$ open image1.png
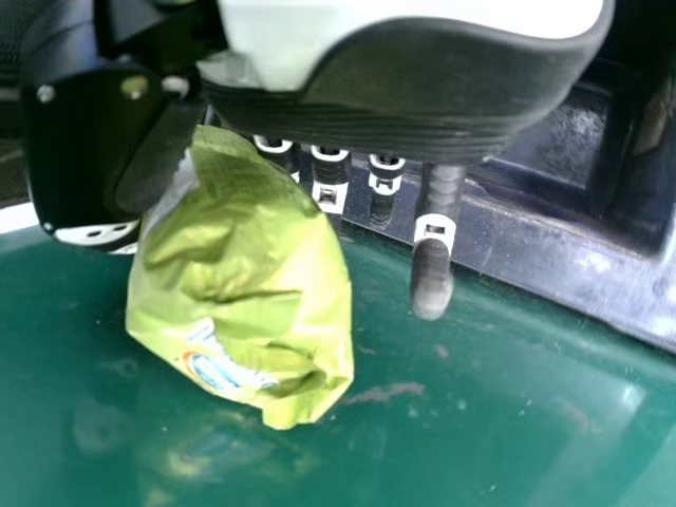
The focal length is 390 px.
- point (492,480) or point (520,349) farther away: Point (520,349)
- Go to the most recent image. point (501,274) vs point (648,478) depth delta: 4.5 inches
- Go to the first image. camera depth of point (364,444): 3.9 inches
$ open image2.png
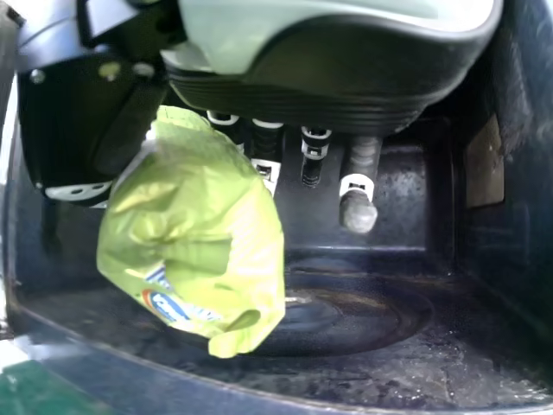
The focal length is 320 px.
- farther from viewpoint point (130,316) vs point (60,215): Point (60,215)
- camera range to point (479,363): 4.7 inches
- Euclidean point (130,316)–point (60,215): 4.2 inches
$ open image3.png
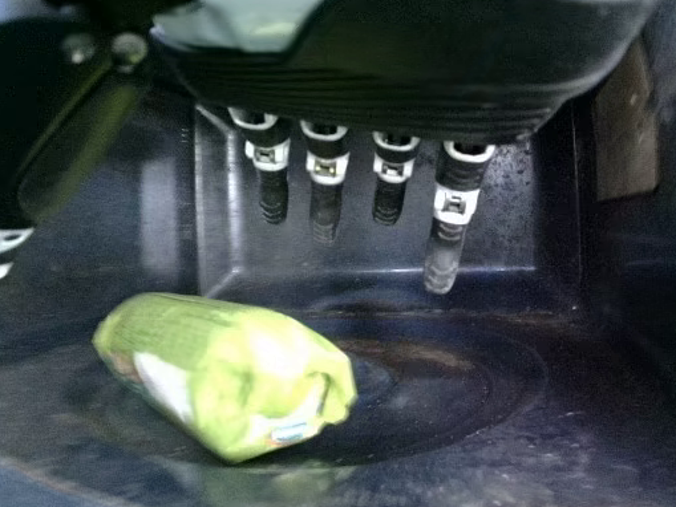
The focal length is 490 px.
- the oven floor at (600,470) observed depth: 4.4 inches
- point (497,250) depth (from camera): 14.6 inches
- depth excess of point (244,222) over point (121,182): 3.9 inches
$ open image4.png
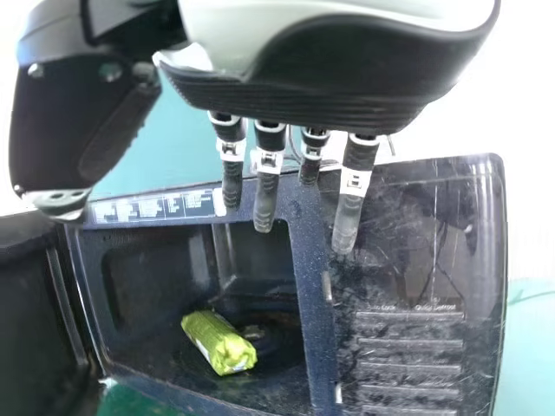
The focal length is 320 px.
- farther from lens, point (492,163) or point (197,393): Point (197,393)
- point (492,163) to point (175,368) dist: 15.8 inches
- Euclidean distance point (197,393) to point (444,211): 12.4 inches
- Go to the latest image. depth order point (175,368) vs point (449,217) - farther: Point (175,368)
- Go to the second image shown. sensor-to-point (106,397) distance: 5.2 inches
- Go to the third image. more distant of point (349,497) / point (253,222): Point (253,222)
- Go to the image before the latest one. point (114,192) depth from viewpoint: 12.9 inches
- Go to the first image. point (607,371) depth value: 6.0 inches
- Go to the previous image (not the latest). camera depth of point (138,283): 13.5 inches
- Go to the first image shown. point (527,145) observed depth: 19.3 inches
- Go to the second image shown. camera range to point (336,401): 4.0 inches
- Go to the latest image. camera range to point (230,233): 25.6 inches
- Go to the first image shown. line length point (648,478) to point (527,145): 18.2 inches
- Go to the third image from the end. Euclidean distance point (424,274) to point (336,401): 10.8 inches
